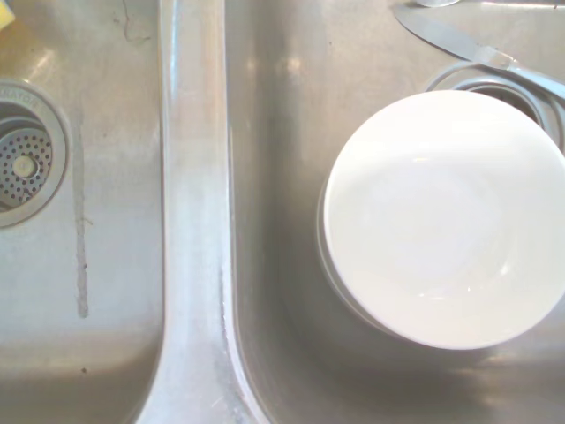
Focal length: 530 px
Operator: I'd like the distance from the camera to the knife. If it isn't there, say n/a.
Robot: Maybe 0.419 metres.
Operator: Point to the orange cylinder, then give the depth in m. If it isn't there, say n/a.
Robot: n/a
Operator: Estimate the distance that separates pixel (463,211) and the white bowl located at (445,221). If it isn't there, say n/a.
Robot: 0.013 metres or so.
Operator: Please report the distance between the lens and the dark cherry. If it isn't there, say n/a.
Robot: n/a
Operator: I need the actual distance from pixel (533,108) to the divider located at (194,230), not the on-screen one. If it isn't there, say n/a.
Robot: My estimate is 0.312 metres.
